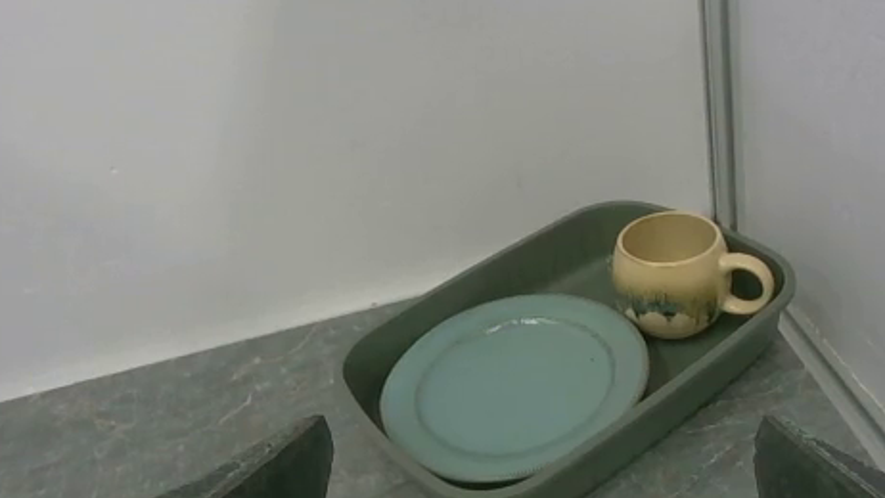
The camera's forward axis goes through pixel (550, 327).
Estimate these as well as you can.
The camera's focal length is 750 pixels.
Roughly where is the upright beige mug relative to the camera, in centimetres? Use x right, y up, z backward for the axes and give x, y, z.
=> (10.2, 4.3, -59.4)
